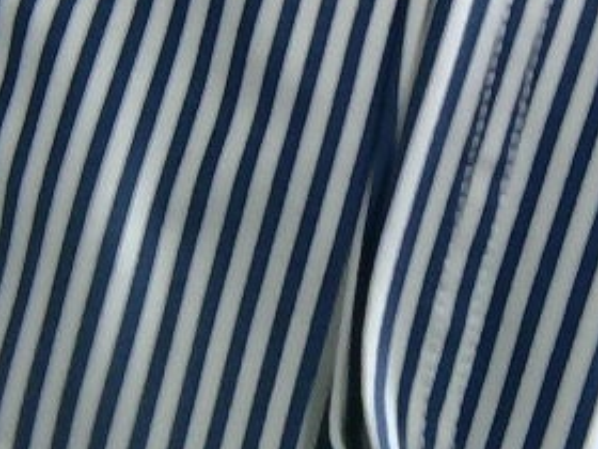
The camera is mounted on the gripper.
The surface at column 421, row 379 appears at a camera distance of 16.4cm.
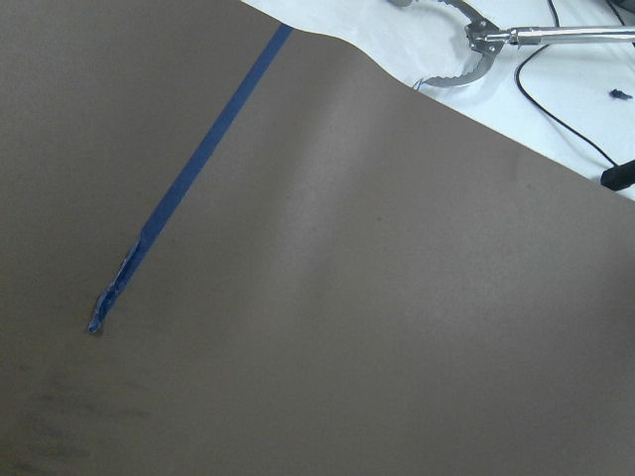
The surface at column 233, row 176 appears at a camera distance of 28.2cm.
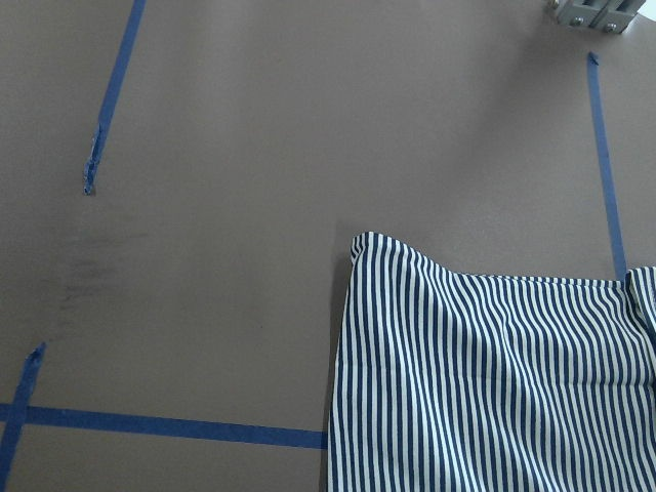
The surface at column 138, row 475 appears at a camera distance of 27.3cm.
